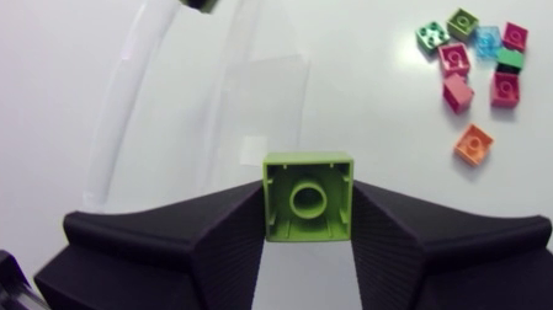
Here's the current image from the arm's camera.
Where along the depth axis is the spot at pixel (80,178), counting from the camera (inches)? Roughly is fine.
19 in
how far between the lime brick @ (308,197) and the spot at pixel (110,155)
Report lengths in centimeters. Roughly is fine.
26 cm
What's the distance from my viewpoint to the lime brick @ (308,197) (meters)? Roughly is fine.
0.10 m
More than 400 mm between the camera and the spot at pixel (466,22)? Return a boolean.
False
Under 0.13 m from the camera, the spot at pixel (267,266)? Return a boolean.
False
